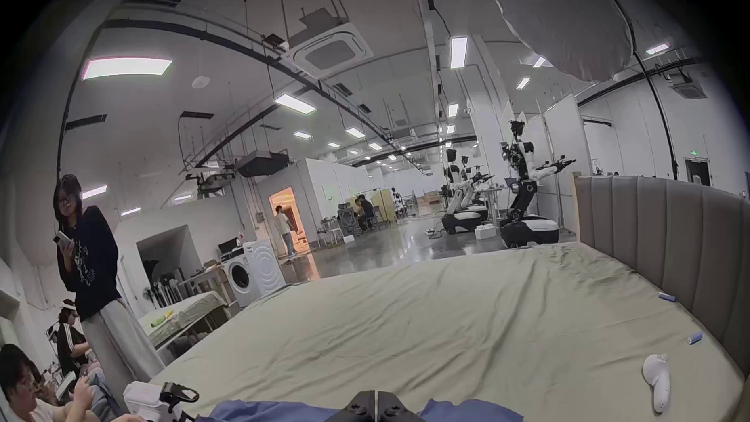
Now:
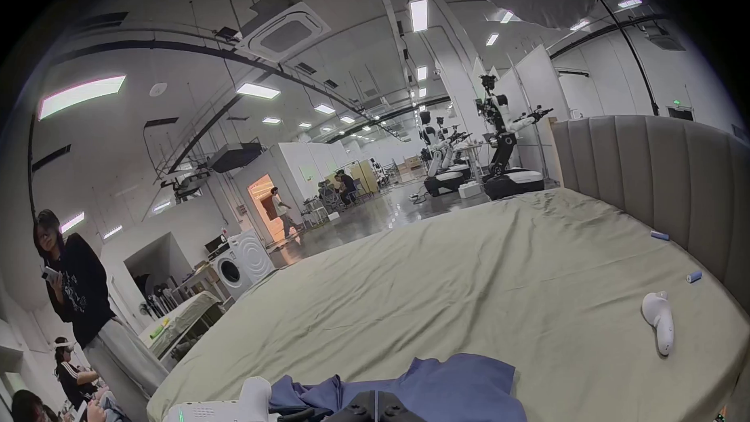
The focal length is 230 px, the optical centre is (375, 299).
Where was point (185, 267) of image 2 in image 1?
[196, 262]
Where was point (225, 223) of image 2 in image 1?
[242, 227]
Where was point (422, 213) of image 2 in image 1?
[435, 249]
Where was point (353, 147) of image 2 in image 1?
[377, 174]
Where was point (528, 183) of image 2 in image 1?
[543, 232]
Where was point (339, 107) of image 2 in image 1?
[369, 132]
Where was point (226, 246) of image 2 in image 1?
[240, 251]
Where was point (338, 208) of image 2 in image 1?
[354, 232]
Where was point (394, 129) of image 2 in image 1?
[418, 161]
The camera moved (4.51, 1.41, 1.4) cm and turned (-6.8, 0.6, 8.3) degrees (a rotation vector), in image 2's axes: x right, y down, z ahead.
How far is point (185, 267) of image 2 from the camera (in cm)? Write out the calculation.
Same point in image 1: (196, 262)
Lens distortion: too large to triangulate
Depth ~ 562.3 cm
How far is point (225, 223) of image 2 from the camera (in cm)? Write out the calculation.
Same point in image 1: (242, 227)
Lens distortion: too large to triangulate
Depth ~ 660.0 cm
